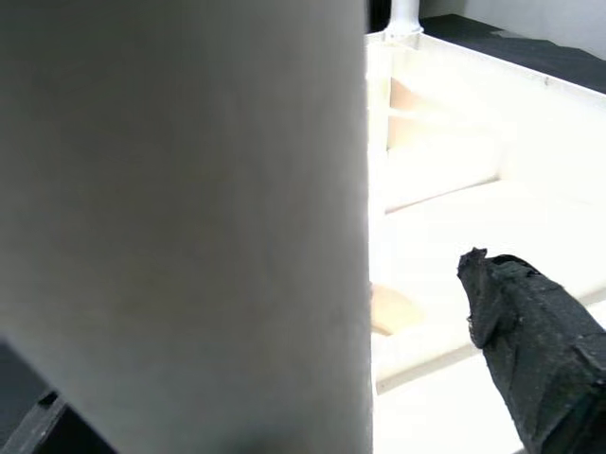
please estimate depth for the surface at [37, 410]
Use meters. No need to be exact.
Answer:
0.07 meters
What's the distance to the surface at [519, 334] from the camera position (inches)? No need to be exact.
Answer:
3 inches
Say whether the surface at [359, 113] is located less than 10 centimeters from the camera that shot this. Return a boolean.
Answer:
true
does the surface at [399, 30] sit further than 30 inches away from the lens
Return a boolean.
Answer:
false
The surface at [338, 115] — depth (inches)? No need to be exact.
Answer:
2 inches
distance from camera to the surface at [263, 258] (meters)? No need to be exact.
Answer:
0.05 meters
